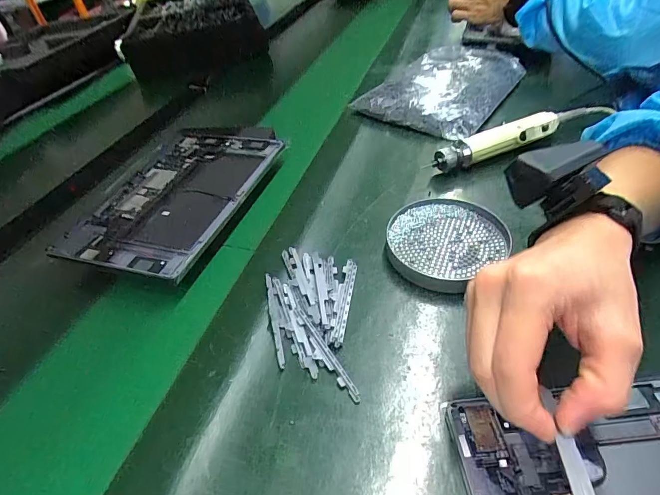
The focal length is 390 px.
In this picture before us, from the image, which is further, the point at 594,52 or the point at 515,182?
the point at 594,52

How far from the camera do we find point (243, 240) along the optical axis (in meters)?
0.421

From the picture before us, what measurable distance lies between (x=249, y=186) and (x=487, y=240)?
264 mm

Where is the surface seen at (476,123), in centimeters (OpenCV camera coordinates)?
(20.3, -17.3, 54.6)

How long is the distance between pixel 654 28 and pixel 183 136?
25.54 inches

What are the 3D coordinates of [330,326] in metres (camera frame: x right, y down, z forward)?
(0.000, 0.066, 0.327)

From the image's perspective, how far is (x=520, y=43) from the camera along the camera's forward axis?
2.329ft

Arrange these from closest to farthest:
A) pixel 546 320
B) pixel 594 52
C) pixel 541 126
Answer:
pixel 546 320 < pixel 541 126 < pixel 594 52

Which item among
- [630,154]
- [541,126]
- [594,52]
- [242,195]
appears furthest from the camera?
[594,52]

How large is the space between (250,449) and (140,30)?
932mm

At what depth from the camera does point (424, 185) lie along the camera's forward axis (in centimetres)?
47.5

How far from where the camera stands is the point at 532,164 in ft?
0.853

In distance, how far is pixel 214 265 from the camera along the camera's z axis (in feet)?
1.310

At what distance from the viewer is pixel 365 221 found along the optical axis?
1.399 ft

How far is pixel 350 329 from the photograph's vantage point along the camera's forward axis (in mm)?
327

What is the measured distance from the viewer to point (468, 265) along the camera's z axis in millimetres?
362

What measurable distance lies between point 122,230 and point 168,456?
0.821ft

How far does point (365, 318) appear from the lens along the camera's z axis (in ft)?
1.105

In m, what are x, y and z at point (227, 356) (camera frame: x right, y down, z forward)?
(-0.082, 0.087, 0.316)

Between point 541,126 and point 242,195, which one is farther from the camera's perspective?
point 541,126

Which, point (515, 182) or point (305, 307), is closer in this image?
point (515, 182)

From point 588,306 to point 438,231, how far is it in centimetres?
20.4

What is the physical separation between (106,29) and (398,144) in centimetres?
75.0
